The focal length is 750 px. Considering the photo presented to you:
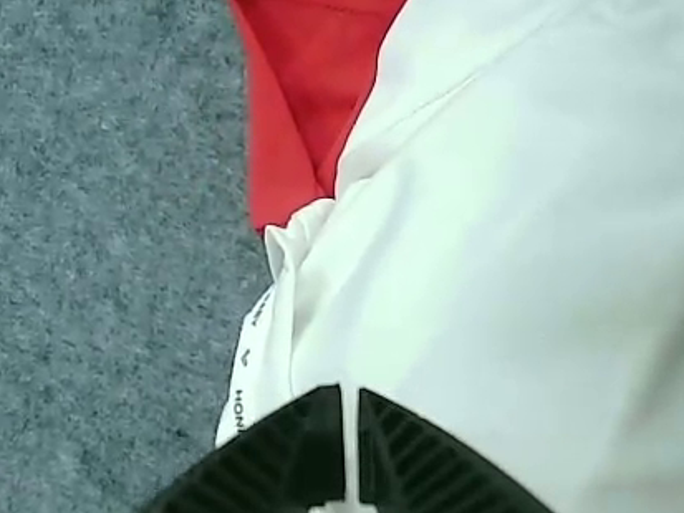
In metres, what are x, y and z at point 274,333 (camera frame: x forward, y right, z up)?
(0.203, -0.018, -0.021)

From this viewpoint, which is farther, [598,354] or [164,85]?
[164,85]

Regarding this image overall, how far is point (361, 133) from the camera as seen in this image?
23.7cm

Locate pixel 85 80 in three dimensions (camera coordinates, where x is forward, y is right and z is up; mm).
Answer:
(301, -100, 69)

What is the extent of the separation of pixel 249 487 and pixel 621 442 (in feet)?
0.29

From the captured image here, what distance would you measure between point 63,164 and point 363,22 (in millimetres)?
135

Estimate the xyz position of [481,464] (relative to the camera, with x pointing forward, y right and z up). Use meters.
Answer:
(0.104, 0.020, -0.029)

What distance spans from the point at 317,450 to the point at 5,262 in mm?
245

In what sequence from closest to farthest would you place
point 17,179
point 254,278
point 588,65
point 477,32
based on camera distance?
point 588,65, point 477,32, point 254,278, point 17,179

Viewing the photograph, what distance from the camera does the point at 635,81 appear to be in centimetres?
17.6

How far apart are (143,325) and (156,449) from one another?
0.05 m

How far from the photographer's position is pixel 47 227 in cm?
31.1

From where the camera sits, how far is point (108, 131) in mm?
300

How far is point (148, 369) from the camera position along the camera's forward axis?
0.30 m

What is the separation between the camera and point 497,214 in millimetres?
175

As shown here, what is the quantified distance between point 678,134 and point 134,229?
0.678ft

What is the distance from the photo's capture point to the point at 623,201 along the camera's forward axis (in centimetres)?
16.2

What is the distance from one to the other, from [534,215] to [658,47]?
5.3 cm

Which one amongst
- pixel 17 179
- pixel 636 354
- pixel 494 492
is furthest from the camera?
pixel 17 179

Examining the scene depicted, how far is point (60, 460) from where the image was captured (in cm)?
31.7

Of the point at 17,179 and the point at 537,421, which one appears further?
the point at 17,179

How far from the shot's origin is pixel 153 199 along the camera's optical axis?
0.969 feet

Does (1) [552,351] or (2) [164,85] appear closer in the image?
(1) [552,351]
